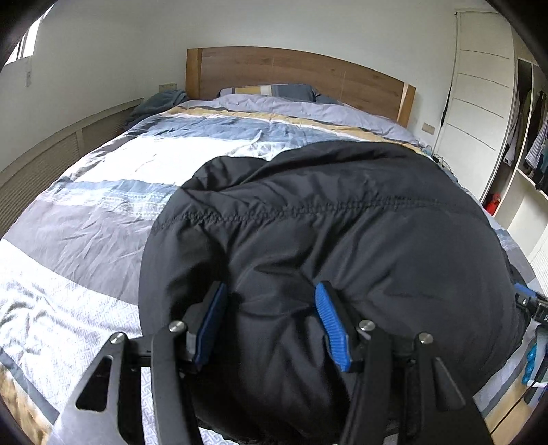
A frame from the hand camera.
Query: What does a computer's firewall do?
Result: Blocks unwanted network traffic
Query: Of the wooden headboard located at <301, 75> and the striped bed cover located at <103, 192>, which is a longer way from the camera?
Result: The wooden headboard.
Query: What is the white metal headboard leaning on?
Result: The headboard is brown wood, not white metal.
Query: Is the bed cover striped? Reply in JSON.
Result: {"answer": "yes"}
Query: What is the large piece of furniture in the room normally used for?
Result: Sleeping
Query: Which is more close to camera, the large black puffy jacket located at <343, 233> or the pillow located at <274, 91>?
Result: The large black puffy jacket.
